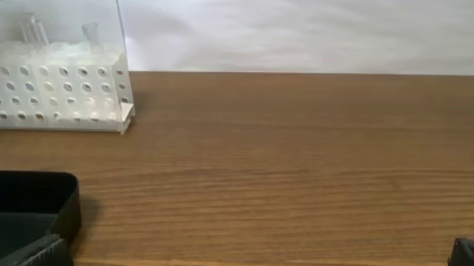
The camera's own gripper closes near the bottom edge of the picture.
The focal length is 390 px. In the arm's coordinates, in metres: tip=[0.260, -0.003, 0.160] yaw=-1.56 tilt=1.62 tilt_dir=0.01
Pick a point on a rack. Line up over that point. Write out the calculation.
Rack: pixel (47, 91)
Where the gripper would land: below the image
Gap right in the image ≈ -0.265 m
Gap up in the image ≈ 0.323 m
Image right, in the arm's axes = (cos(yaw), sin(yaw)) = (cos(-1.56), sin(-1.56)) = (0.011, -1.000)
Image up, in the arm's axes = (-sin(yaw), cos(yaw)) = (1.000, 0.011)
Move = gap right × image right + gap up × image up = -0.265 × (0.011, -1.000) + 0.323 × (1.000, 0.011) = (0.320, 0.269) m
New position = tip + move = (0.260, -0.003) + (0.320, 0.269) = (0.580, 0.266) m
Length of the move = √(0.320² + 0.269²) = 0.418 m
Lined up before moving (within 0.02 m)? 0.418 ≥ 0.02, so no
